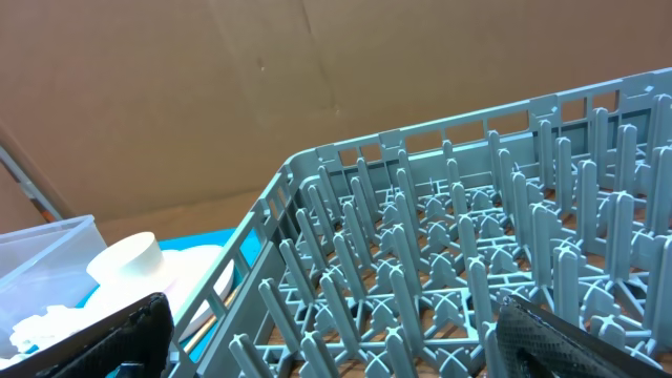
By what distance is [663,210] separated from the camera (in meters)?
0.251

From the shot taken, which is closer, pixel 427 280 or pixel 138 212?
pixel 427 280

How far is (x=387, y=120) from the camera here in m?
0.587

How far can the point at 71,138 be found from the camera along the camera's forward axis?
0.764 m

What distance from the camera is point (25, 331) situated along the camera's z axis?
1.347ft

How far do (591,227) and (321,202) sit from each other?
0.948ft

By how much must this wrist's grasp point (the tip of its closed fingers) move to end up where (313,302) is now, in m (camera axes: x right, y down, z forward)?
(-0.019, 0.081, 0.246)

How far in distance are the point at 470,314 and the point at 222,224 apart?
1.558 feet

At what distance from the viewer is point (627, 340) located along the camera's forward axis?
22.8 cm

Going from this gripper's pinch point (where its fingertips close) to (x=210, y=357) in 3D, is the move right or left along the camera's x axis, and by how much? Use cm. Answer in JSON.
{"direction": "left", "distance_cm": 9.3}

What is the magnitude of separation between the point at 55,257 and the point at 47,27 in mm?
466

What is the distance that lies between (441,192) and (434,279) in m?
0.161

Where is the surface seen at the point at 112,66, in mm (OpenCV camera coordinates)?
(-424, -233, 650)

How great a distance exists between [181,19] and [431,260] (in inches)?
22.02

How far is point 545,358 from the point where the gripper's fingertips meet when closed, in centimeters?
5.1

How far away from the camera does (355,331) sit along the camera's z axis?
0.277 meters

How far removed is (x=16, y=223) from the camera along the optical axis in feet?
2.869

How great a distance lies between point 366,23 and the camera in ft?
1.707

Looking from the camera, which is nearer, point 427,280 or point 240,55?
point 427,280

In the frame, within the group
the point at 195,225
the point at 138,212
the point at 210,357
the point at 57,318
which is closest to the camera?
the point at 210,357

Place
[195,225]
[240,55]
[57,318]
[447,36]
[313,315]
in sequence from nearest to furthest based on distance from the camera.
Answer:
1. [313,315]
2. [57,318]
3. [447,36]
4. [240,55]
5. [195,225]

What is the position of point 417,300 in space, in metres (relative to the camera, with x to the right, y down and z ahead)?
(0.075, 0.101, 0.303)

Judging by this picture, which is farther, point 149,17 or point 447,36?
point 149,17

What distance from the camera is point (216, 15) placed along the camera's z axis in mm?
561

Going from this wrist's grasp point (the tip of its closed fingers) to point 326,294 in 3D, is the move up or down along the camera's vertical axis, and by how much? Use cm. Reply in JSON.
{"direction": "down", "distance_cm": 4.6}

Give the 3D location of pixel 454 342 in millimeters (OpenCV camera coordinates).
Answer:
(90, 115, 251)

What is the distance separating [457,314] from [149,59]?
65.8cm
